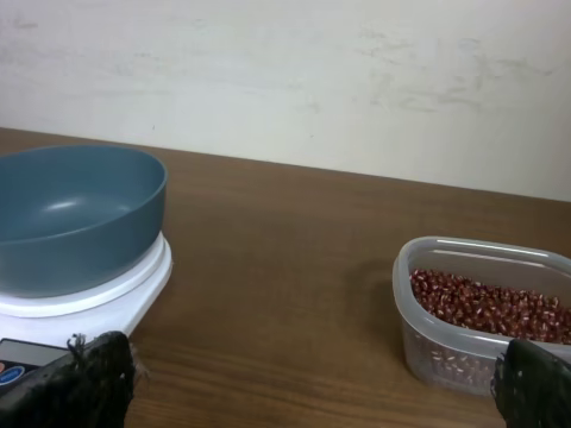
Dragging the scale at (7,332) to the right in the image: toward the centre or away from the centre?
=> toward the centre
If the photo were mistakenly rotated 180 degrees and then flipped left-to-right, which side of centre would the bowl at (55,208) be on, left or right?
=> left
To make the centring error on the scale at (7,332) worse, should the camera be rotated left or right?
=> right
